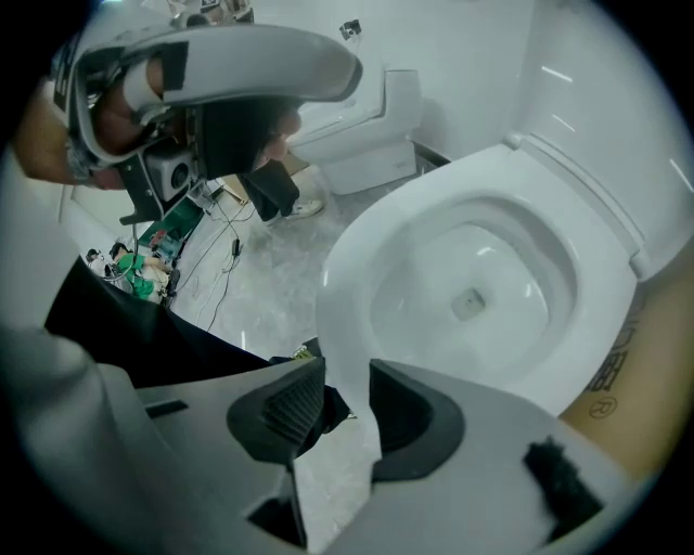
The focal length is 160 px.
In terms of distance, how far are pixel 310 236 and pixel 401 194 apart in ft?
2.403

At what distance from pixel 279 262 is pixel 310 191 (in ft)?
2.047

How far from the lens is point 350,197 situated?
0.945m

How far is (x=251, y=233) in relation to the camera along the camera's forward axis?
111.0 cm

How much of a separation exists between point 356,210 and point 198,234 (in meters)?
2.005

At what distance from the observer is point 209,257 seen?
47.18 inches

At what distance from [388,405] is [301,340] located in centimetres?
60.8

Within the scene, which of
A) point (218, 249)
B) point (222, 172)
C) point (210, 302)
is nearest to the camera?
point (222, 172)

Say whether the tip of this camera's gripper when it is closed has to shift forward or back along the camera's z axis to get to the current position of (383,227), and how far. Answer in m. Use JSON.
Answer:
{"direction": "forward", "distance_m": 0.100}

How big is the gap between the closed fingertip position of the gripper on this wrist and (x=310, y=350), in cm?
47.4

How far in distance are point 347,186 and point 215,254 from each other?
121.6 centimetres

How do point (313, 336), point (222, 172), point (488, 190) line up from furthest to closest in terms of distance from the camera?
point (313, 336)
point (488, 190)
point (222, 172)

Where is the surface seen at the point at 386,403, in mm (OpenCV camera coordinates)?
(24, 75, 83)

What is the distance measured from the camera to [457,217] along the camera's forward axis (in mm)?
238

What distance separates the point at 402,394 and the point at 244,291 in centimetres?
100.0

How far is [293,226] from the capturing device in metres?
0.977

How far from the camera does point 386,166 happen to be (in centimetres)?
83.2

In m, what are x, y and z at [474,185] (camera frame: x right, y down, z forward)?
(0.203, -0.149, 0.202)

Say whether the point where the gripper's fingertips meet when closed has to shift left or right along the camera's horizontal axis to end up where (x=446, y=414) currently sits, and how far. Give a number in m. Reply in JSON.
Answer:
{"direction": "right", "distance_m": 0.044}

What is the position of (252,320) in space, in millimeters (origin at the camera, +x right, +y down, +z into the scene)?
(-478, 210, 747)

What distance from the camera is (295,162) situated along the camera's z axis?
1.268 metres

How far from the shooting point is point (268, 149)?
8.7cm

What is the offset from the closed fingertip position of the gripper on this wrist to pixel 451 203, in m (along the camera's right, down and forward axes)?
(0.169, -0.170, 0.110)

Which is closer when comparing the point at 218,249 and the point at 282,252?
the point at 282,252

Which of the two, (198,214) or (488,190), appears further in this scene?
(198,214)

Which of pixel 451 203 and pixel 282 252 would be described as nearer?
pixel 451 203

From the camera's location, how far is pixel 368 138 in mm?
655
